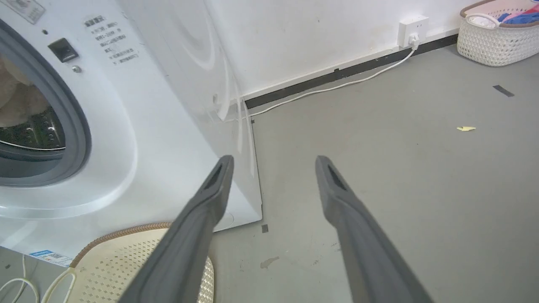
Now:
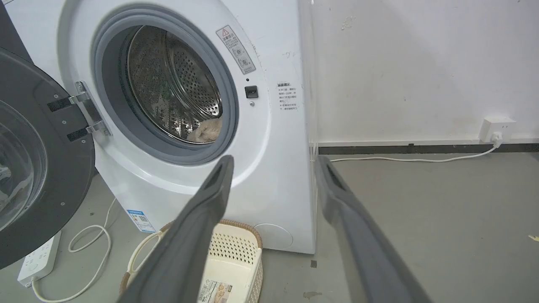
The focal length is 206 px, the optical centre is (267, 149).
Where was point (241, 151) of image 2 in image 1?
[110, 141]
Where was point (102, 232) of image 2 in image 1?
[24, 284]
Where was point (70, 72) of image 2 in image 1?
out of view
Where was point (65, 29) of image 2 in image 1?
out of view
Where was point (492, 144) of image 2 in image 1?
[410, 48]
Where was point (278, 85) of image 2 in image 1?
[86, 24]
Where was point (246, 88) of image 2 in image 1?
[53, 47]
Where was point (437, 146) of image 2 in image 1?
[361, 64]
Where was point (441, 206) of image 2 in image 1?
[375, 125]
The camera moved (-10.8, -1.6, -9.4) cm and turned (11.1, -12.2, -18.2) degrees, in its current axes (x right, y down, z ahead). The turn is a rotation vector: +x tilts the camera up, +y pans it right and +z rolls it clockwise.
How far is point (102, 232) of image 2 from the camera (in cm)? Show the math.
In image 1: (24, 284)
Lens distortion: too large to triangulate
Estimated depth ≈ 78.4 cm
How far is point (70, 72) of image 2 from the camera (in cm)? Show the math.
In image 1: out of view, so can't triangulate
Estimated depth ≈ 44.9 cm
